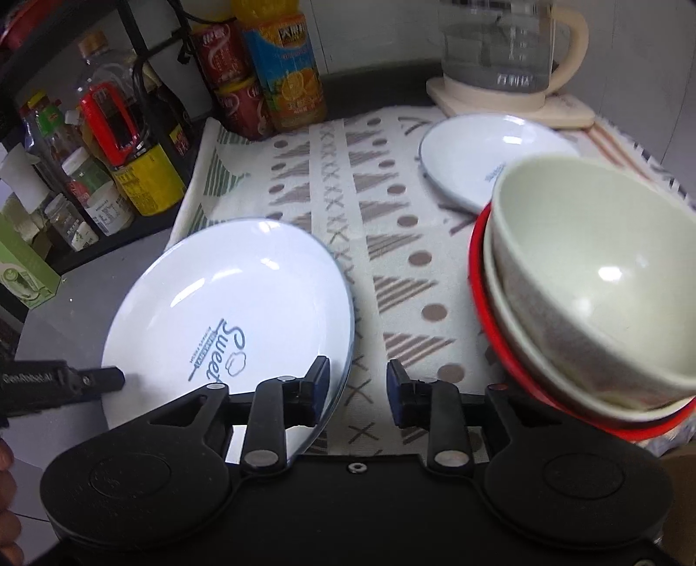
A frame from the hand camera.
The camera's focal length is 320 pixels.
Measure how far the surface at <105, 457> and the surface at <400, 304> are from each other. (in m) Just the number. 0.201
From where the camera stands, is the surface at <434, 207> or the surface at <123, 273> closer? surface at <434, 207>
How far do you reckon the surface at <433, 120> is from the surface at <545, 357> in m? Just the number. 0.346
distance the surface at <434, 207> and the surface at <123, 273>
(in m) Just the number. 0.354
